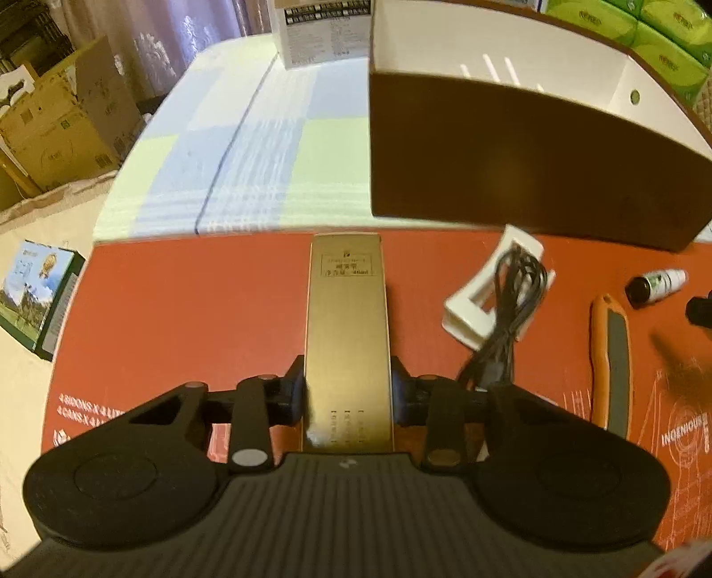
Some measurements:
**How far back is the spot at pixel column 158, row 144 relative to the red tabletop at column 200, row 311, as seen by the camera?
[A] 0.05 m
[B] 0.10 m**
[B] 0.10 m

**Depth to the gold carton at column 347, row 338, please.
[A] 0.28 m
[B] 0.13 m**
[B] 0.13 m

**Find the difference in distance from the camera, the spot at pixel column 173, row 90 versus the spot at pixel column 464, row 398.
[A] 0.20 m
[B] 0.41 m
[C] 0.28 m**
[C] 0.28 m

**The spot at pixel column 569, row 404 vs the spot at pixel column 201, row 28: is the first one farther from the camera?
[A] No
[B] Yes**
[A] No

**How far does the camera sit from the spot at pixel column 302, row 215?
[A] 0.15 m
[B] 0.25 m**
[B] 0.25 m

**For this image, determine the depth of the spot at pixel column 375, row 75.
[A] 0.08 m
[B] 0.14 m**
[B] 0.14 m

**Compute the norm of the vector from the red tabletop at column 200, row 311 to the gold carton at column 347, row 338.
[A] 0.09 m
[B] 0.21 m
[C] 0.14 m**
[C] 0.14 m

